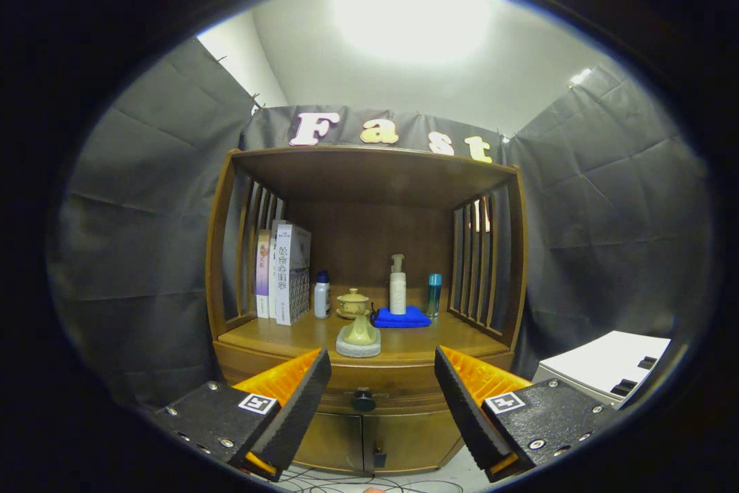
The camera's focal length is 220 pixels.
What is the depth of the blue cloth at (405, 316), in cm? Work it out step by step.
True size ~ 11.7 cm
Edges: (376, 317), (425, 316)
Size in the image = sqrt((425 - 376)**2 + (317 - 316)**2) = 49 px
Distance = focal length * true size / size in the image = 220 * 11.7 / 49 = 52.5 cm
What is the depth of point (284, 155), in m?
0.33
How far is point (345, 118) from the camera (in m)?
1.20
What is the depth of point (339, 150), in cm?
32.5
